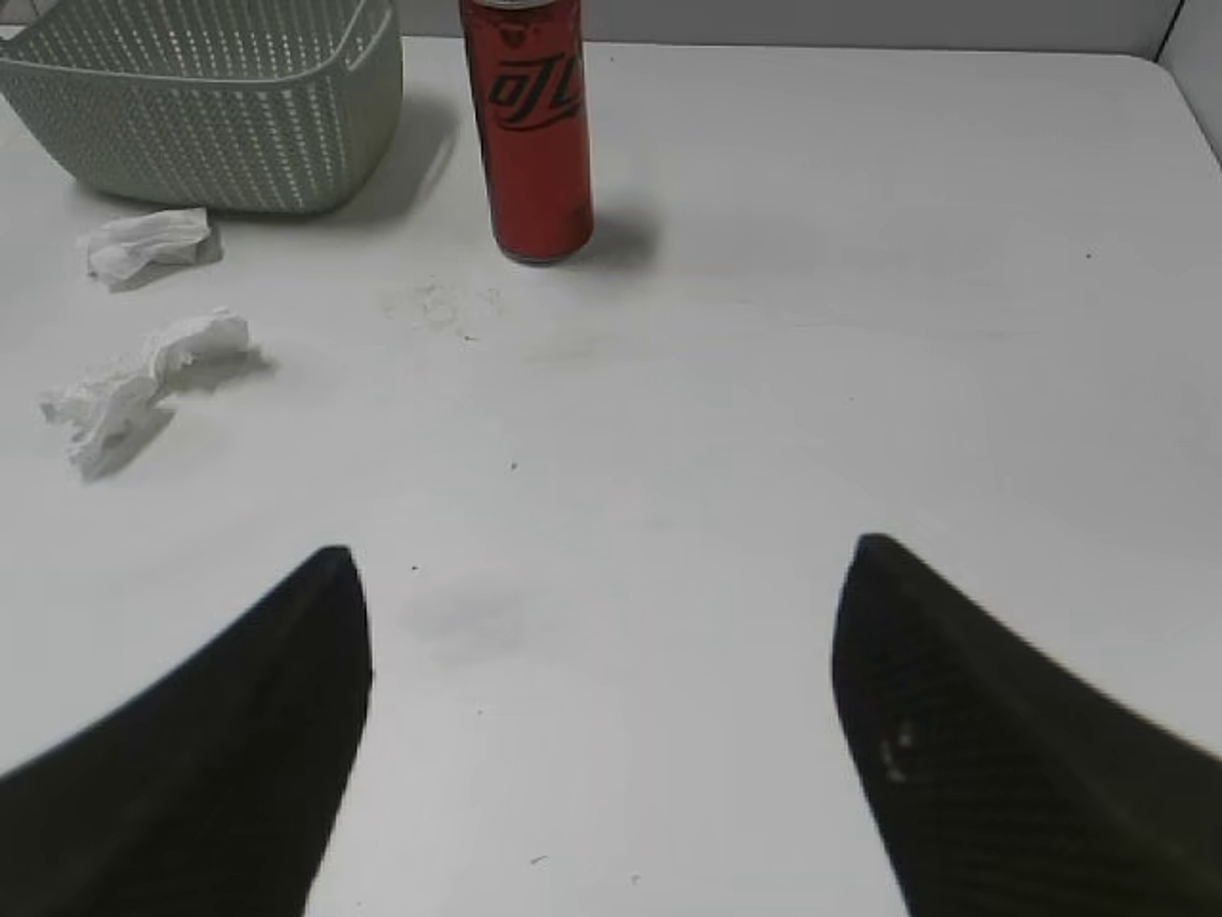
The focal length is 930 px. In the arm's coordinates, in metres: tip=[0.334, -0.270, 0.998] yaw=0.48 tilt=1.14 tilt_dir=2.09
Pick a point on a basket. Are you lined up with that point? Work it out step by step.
Basket: pixel (212, 96)
Spot straight below the gripper: below the picture
Offset right in the picture ≈ -0.202 m
Offset up in the picture ≈ 0.378 m
Picture right, in the arm's axes = (cos(yaw), sin(yaw)) = (cos(0.48), sin(0.48)) = (0.887, 0.462)
Picture up, in the arm's axes = (-sin(yaw), cos(yaw)) = (-0.462, 0.887)
Move = offset right · picture right + offset up · picture up = -0.202 · (0.887, 0.462) + 0.378 · (-0.462, 0.887) = (-0.354, 0.242) m
Goal = tip + move = (0.334, -0.270) + (-0.354, 0.242) = (-0.020, -0.028) m
Distance to move = √((-0.354)² + 0.242²) = 0.429 m
Lined up (within 0.02 m)? 0.429 ≥ 0.02, so no
